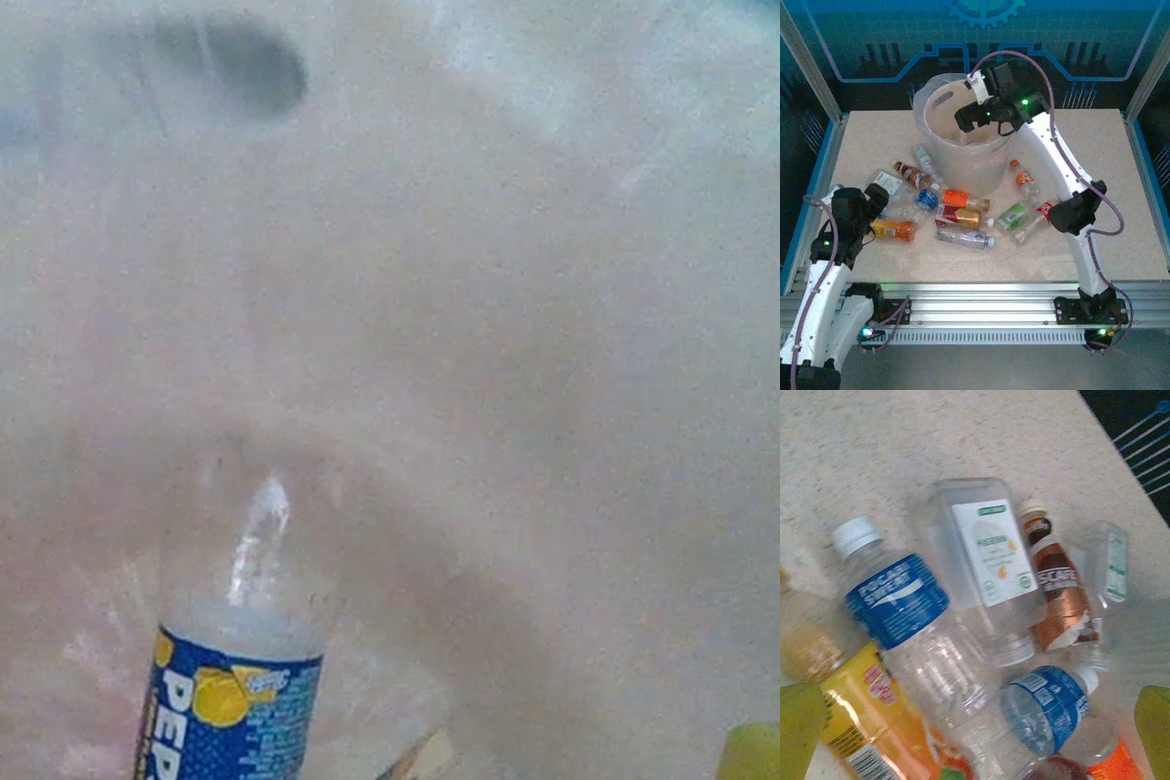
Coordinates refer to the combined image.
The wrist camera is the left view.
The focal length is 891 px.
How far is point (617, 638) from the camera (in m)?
0.22
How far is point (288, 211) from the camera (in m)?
0.19
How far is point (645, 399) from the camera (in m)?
0.18
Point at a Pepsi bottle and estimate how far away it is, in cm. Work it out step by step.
Position in the image: (221, 761)
Opposite edges: (144, 711), (304, 744)
Size in pixels = √((304 − 144)² + (744 − 711)²) = 163 px
Actual size ≈ 5.3 cm
Depth = focal length × actual size / size in pixels = 891 × 5.3 / 163 = 29.0 cm
